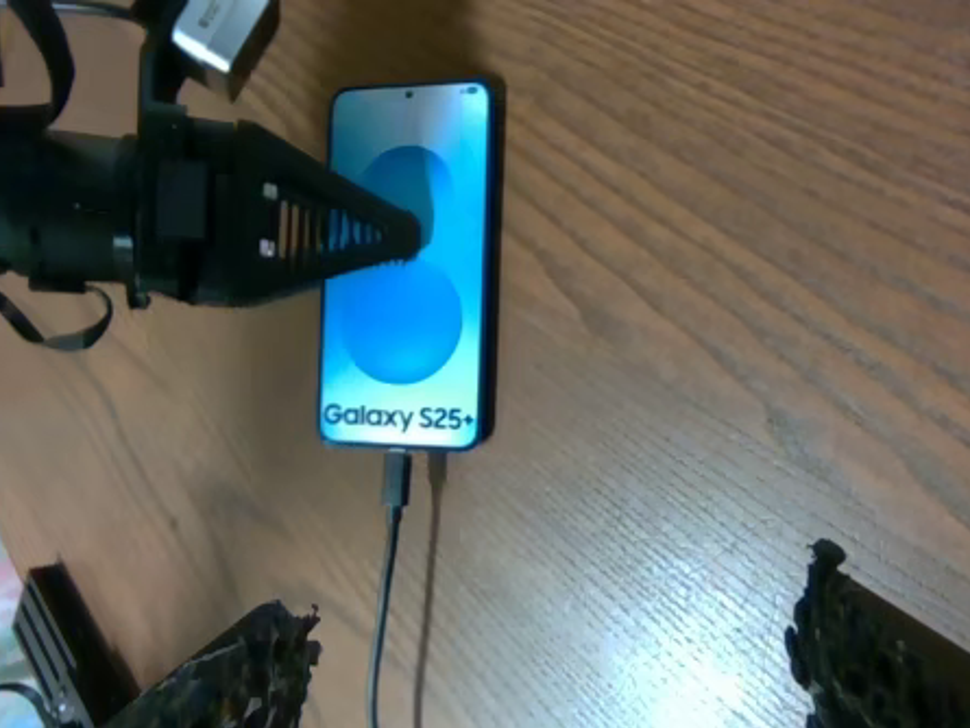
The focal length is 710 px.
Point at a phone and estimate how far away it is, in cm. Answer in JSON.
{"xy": [406, 395], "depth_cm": 30.2}
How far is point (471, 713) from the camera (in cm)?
30.3
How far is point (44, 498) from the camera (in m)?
0.568
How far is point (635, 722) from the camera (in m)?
0.258
